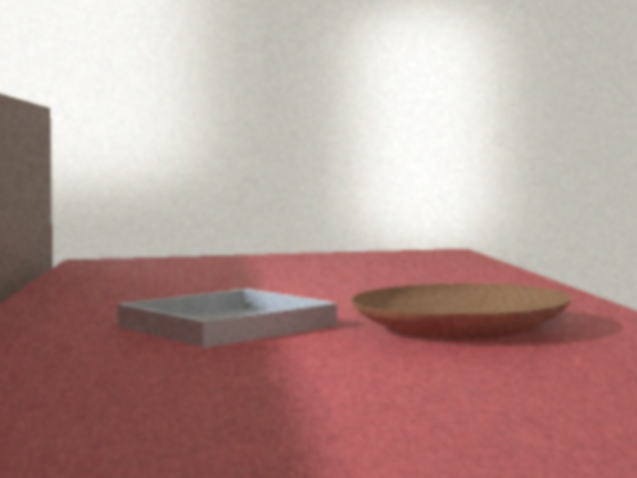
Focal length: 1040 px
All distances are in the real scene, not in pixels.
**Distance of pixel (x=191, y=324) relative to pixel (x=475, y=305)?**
31 cm

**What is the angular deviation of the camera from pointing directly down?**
85 deg

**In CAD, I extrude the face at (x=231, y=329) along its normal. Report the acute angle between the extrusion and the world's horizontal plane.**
1 deg

